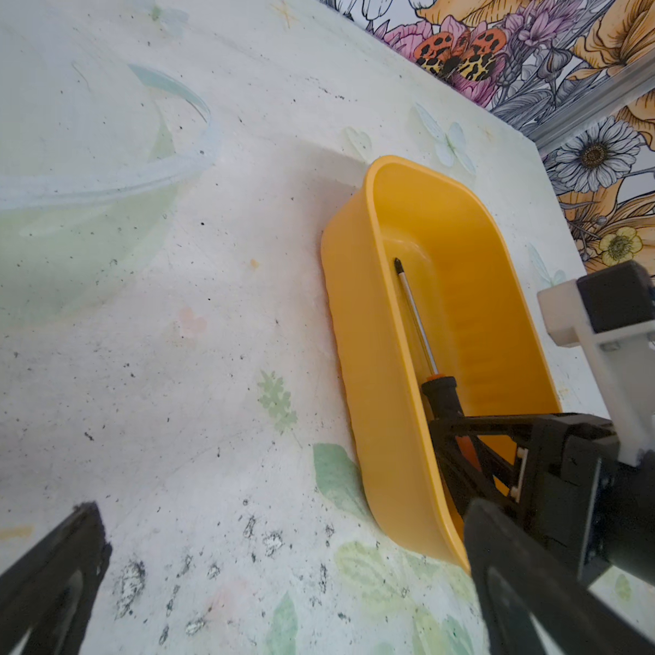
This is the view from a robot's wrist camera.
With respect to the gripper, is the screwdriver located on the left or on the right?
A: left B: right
B
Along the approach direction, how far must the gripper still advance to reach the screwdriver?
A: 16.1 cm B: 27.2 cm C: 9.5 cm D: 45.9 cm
A
